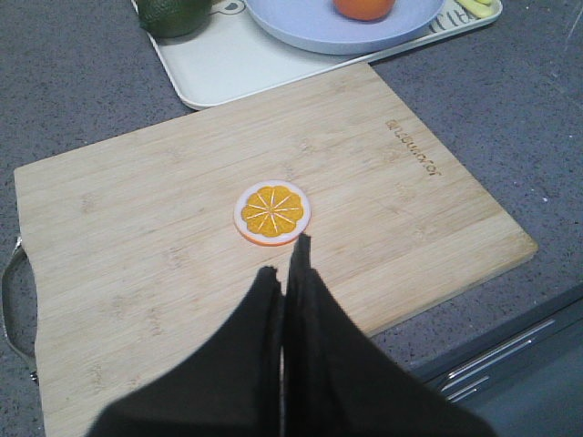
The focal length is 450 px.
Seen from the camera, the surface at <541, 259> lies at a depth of thirty-two centimetres.
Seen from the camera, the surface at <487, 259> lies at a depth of thirty-one centimetres.
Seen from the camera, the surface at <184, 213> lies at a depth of thirty-four centimetres.
